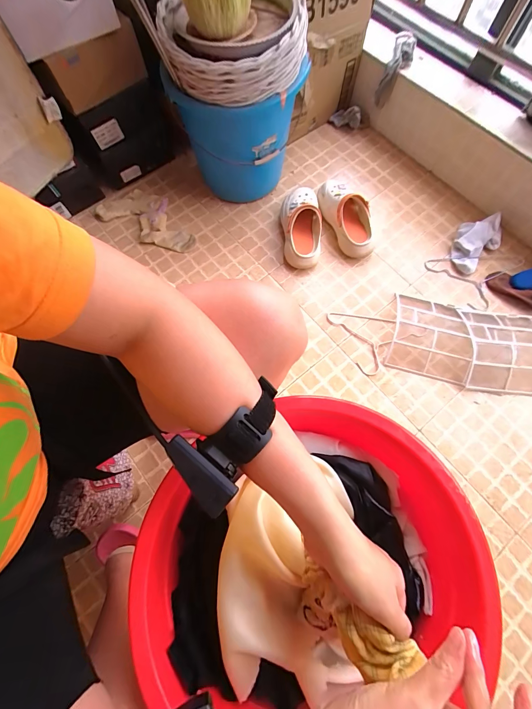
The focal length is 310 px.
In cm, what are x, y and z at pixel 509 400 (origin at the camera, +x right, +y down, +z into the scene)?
(63.9, 12.2, 81.0)

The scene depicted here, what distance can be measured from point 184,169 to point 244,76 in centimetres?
46.9

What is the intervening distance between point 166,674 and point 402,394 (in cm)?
72.2

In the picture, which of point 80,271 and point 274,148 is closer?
point 80,271

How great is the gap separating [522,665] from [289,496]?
2.739ft

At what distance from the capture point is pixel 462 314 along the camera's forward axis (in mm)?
877

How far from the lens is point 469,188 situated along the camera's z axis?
1025mm

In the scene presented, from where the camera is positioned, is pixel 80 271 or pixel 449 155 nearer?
pixel 80 271

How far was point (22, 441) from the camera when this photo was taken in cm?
28.1

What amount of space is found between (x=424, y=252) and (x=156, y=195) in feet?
2.897

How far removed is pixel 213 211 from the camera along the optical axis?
3.327 feet

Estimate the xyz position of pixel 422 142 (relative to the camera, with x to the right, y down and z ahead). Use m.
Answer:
(0.525, -0.715, 1.038)

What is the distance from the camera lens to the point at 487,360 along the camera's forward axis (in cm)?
80.7

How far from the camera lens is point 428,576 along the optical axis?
39.6 cm

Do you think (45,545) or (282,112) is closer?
(45,545)

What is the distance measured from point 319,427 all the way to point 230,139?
0.760 meters

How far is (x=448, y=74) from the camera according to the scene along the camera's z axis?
95.3 centimetres

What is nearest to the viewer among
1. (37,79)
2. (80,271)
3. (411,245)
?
(80,271)

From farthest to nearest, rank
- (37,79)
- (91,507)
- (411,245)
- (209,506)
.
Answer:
(411,245), (37,79), (91,507), (209,506)

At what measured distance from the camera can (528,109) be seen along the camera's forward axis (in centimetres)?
85.6

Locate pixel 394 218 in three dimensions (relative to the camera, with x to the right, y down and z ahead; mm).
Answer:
(424, -448, 1015)

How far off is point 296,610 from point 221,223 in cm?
98.5

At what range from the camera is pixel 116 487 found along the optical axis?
0.588m
